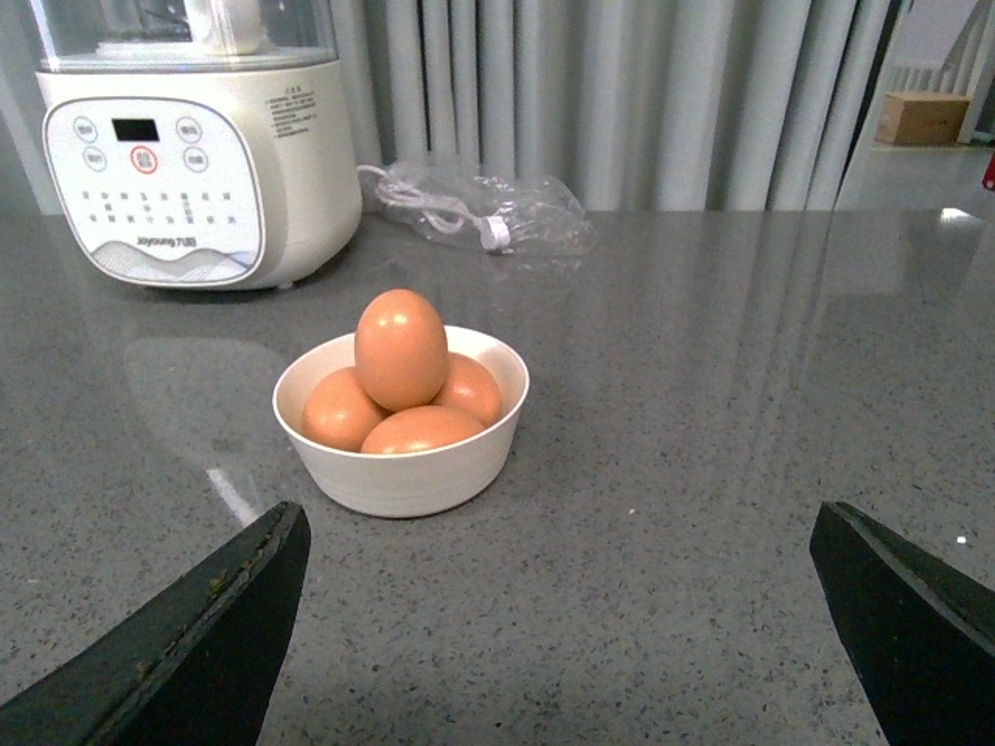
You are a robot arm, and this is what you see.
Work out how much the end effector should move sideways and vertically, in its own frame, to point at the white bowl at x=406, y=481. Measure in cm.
Left by 4.6cm; down by 9.1cm.
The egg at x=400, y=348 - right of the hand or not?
No.
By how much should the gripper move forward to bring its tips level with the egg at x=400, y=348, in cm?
16.3cm.
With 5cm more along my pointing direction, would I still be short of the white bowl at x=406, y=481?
Yes.
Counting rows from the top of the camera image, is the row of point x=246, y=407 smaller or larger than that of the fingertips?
Smaller.
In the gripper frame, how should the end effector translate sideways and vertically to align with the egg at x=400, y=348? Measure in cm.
Left by 5.1cm; down by 5.3cm.
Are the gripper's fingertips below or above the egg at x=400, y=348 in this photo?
Below.
